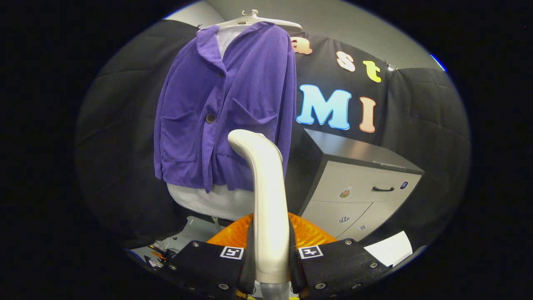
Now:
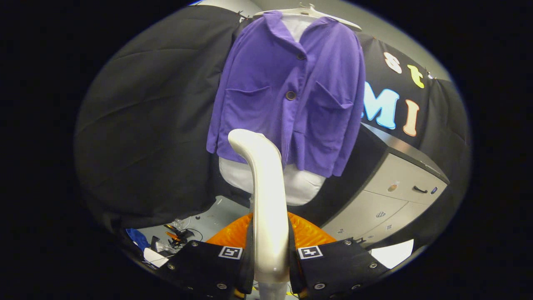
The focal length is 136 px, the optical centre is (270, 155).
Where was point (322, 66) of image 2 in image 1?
[240, 81]
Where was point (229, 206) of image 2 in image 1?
[201, 225]
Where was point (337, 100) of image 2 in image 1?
[254, 115]
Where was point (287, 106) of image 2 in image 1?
[207, 130]
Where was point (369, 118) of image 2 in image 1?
[321, 122]
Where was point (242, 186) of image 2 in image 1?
[192, 207]
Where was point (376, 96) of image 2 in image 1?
[326, 99]
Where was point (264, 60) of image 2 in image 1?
[188, 85]
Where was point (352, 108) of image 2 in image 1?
[277, 119]
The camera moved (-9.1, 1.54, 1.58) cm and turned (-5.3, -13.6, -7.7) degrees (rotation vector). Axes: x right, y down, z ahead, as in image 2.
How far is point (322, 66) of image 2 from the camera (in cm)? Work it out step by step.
Same point in image 1: (240, 81)
Lens distortion: too large to triangulate
Estimated depth ≈ 21.6 cm
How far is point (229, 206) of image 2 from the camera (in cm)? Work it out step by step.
Same point in image 1: (201, 225)
Lens distortion: too large to triangulate
Estimated depth ≈ 116.5 cm
